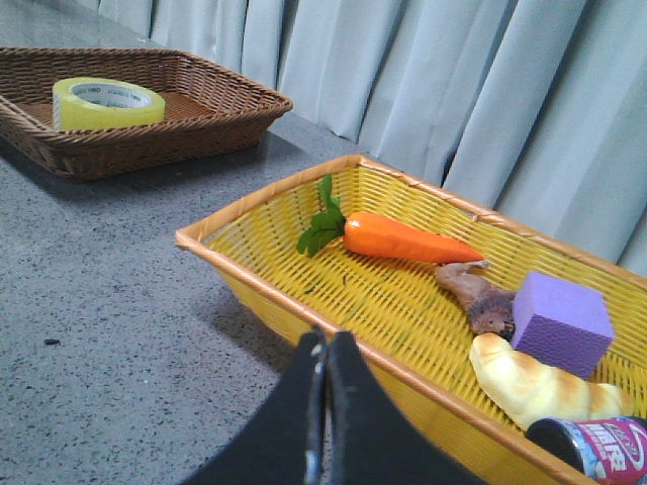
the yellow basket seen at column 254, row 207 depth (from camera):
403 millimetres
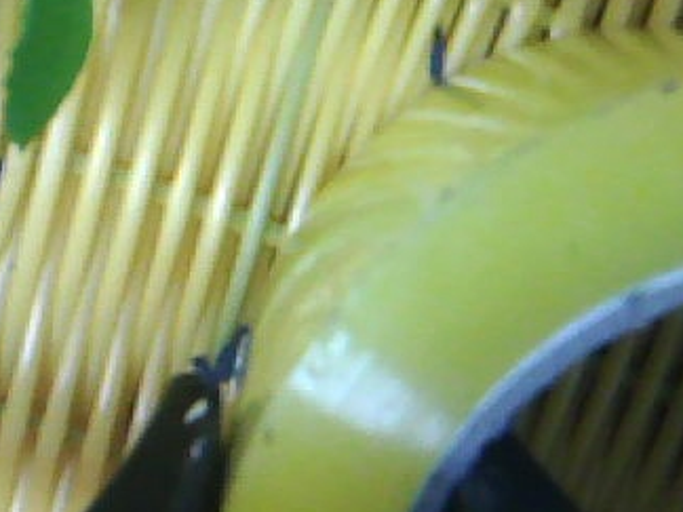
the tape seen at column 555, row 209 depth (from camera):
84 millimetres
